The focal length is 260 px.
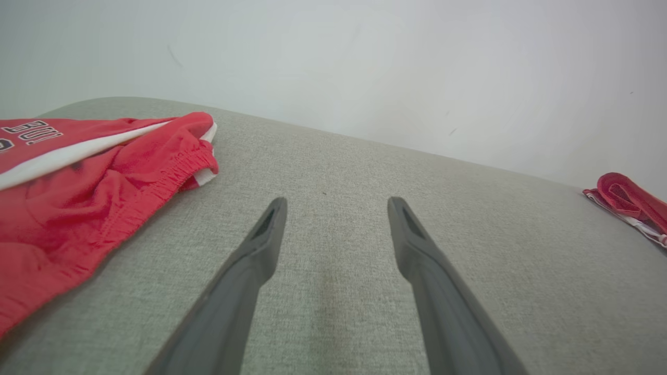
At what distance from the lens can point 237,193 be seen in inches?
7.49

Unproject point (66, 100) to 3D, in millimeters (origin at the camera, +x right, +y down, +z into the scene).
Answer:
(-497, -151, 459)

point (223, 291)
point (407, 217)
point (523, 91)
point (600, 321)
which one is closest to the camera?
point (223, 291)

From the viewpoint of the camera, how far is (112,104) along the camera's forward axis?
30.5 centimetres

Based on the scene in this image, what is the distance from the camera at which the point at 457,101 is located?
51.6 cm

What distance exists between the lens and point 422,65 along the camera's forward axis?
0.477 meters

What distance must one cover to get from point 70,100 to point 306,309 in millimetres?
620

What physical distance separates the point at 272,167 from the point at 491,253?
0.641ft

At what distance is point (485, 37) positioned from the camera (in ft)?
1.493

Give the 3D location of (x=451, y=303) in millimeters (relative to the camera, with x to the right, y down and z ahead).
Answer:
(29, 30, 60)

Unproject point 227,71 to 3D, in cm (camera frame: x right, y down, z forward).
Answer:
(-18.6, -19.7, 46.0)

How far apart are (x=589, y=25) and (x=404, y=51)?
360 mm

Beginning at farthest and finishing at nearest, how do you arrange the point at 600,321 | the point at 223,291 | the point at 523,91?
1. the point at 523,91
2. the point at 600,321
3. the point at 223,291

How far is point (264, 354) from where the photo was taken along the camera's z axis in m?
0.113

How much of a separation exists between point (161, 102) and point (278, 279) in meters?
0.323

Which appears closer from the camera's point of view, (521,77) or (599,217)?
(599,217)

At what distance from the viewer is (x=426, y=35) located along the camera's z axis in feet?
1.477

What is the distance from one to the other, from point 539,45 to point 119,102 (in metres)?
0.699

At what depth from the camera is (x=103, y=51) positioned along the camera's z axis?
1.399 ft

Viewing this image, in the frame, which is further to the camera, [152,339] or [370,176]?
[370,176]

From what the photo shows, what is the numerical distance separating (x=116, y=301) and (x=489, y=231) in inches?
10.44

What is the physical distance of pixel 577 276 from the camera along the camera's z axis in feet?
0.664

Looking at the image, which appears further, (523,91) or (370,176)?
(523,91)
